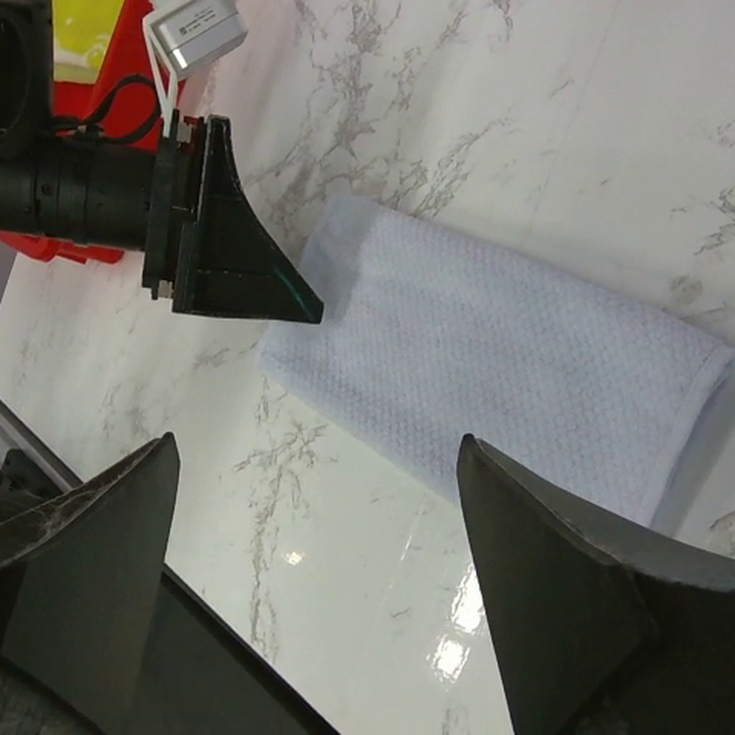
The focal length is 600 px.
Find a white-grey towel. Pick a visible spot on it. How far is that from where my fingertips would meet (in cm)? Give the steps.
Where the fingertips would meet: pixel (315, 452), depth ≈ 14.9 cm
White-grey towel: pixel (450, 336), depth ≈ 32.5 cm
Forward = object depth - fingertip depth = 32.5 - 14.9 = 17.6 cm
Right of the fingertips ≈ 7.1 cm
Down from the fingertips ≈ -3.9 cm
Distance = sqrt(forward^2 + right^2 + down^2) = sqrt(17.6^2 + 7.1^2 + (-3.9)^2) = 19.4 cm
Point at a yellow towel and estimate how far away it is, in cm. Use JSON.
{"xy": [92, 34], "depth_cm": 58.2}
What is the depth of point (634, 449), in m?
0.250
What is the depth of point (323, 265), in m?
0.373
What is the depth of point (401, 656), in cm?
31.5
